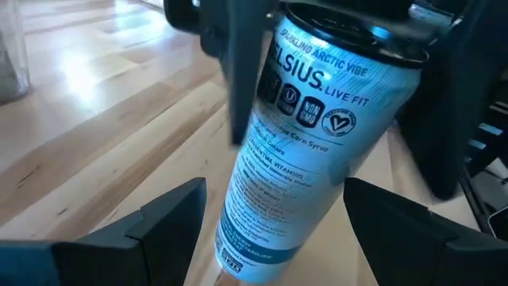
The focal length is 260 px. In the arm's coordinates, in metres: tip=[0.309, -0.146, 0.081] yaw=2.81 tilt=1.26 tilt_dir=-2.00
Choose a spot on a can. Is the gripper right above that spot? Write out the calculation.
Can: at (339, 79)
Where the gripper would land: (279, 190)
Offset right in the image ≈ 0.002 m
Offset up in the image ≈ 0.001 m
Image right, in the arm's axes = (cos(yaw), sin(yaw)) = (cos(2.81), sin(2.81)) = (-0.946, 0.326)
Image up, in the arm's axes = (-sin(yaw), cos(yaw)) = (-0.326, -0.946)
Move = offset right * image right + offset up * image up = 0.002 * (-0.946, 0.326) + 0.001 * (-0.326, -0.946) = (-0.002, 0.000) m
Target = tip + move = (0.309, -0.146) + (-0.002, 0.000) = (0.307, -0.146) m
Length of the move = sqrt((-0.002)^2 + 0.000^2) = 0.002 m
Lined up (within 0.02 m)? 0.002 < 0.02, so yes
